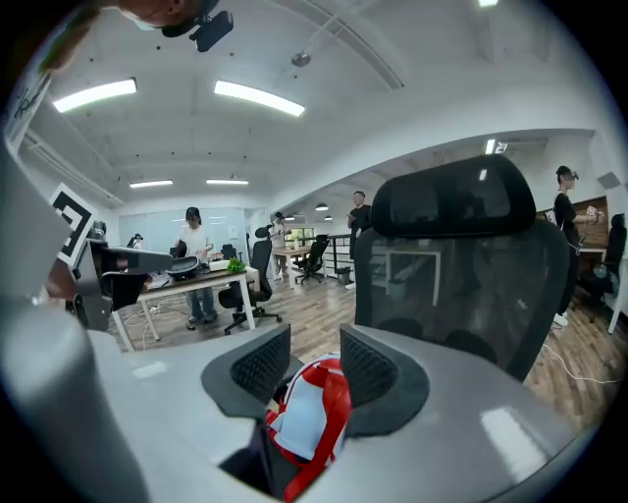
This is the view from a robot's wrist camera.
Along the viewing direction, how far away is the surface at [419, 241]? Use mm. 322 mm
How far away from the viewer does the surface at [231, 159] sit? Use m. 3.847 m
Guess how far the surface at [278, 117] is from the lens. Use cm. 253.1 cm
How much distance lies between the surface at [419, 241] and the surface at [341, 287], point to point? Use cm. 261.9 cm
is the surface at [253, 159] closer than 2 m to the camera Nope
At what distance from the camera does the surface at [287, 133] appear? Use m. 3.129 m
